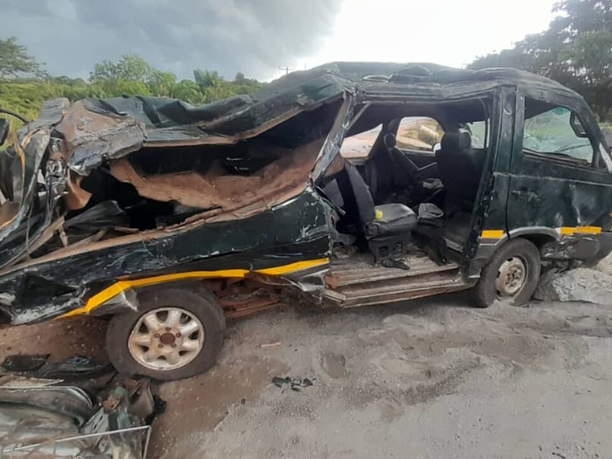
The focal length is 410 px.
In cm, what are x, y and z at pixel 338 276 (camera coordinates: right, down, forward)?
(27, 39, 339)

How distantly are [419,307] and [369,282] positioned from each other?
755 mm

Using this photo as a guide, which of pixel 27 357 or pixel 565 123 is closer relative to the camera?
pixel 27 357

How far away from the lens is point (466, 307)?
3805 mm

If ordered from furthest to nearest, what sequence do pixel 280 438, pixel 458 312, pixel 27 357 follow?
1. pixel 458 312
2. pixel 27 357
3. pixel 280 438

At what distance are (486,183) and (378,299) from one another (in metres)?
1.31

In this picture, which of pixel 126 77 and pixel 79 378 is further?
pixel 126 77

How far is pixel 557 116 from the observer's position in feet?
12.3

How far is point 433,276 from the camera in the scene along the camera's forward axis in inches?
141

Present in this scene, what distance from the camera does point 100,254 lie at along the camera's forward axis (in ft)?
7.63

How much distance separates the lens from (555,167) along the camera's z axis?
3.57 m

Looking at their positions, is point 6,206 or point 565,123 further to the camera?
point 565,123

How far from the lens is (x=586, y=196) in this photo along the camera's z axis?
3.78m

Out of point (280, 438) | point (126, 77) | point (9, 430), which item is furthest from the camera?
point (126, 77)

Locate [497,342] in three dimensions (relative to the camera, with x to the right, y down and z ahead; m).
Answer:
(1.54, 0.91, 3.26)

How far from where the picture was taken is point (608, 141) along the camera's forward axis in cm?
410

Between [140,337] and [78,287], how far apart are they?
532mm

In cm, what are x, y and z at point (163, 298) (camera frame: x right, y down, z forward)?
(-91, 44, 262)

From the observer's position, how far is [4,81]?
28.0 meters

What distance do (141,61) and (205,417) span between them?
36572mm

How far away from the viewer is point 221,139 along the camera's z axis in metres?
2.61

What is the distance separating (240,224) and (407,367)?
1.58 meters

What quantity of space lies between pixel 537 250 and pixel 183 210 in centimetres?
324
